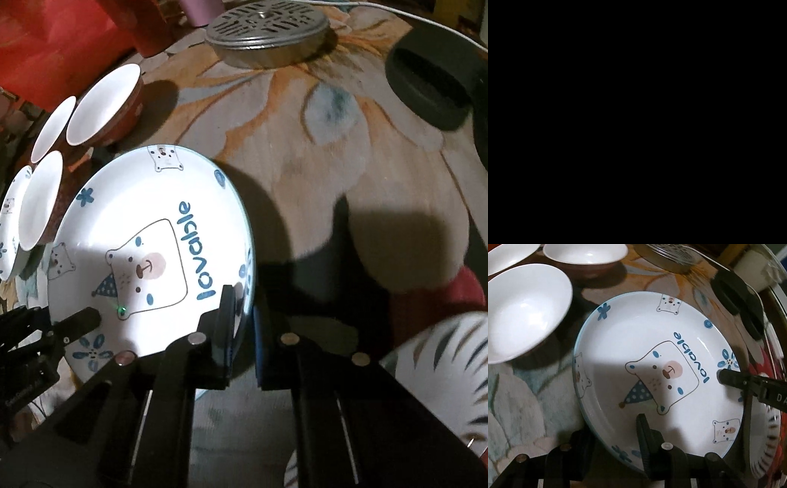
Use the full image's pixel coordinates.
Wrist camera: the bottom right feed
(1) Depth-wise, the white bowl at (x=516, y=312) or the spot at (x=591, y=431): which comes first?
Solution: spot at (x=591, y=431)
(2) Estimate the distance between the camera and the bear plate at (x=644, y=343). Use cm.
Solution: 15.9
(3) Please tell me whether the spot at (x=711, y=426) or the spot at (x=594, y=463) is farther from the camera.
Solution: spot at (x=711, y=426)
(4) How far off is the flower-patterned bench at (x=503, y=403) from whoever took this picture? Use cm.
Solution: 10.0
